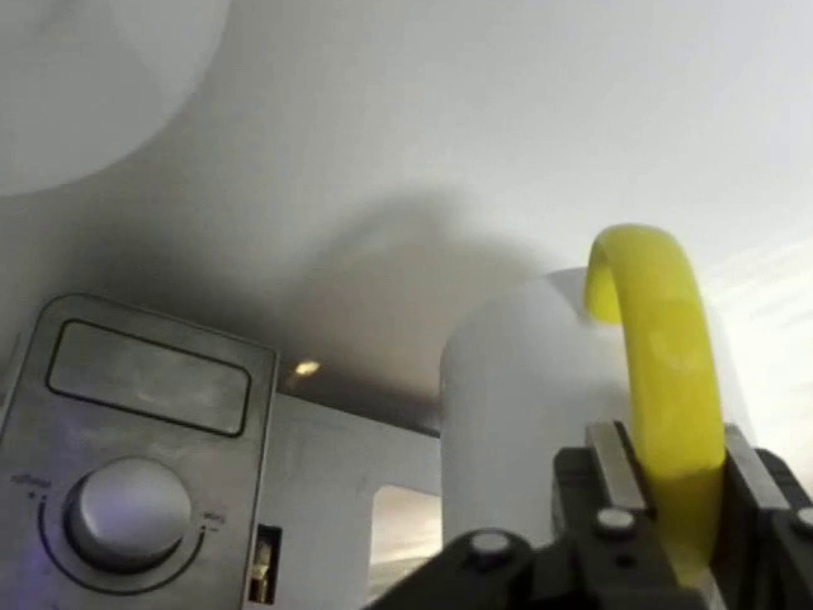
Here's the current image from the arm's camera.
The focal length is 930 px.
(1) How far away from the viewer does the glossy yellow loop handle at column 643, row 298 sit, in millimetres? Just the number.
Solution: 169
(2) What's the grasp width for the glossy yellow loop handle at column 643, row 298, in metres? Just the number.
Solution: 0.015
